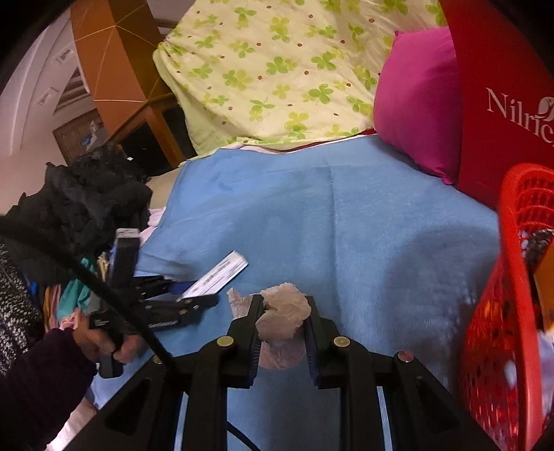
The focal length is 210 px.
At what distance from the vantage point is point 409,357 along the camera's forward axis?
60 mm

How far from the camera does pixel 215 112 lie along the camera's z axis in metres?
0.743

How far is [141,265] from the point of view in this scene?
0.434 m

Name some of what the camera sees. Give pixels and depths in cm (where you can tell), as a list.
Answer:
- red mesh basket (499, 312)
- blanket (346, 215): 31.1 cm
- box (218, 274): 28.9 cm
- magenta pillow (416, 104): 27.0 cm
- crumpled white tissue (284, 312): 9.9 cm
- red paper bag (499, 115)

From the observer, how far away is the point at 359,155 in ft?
1.534

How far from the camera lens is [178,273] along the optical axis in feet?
1.172

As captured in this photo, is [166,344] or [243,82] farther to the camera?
[243,82]

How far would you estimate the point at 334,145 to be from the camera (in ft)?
1.882

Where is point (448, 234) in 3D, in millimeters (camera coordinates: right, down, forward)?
(222, -13, 217)

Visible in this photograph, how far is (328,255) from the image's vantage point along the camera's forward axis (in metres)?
0.265

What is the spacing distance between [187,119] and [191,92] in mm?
183

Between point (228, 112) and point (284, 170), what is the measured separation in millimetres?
465

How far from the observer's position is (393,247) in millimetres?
238

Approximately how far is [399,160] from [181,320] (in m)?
0.495

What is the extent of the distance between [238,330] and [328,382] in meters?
0.046

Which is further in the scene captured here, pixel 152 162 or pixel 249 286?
pixel 152 162

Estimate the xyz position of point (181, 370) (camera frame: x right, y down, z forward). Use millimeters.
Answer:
(-36, 45, 61)

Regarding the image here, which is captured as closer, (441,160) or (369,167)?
(441,160)
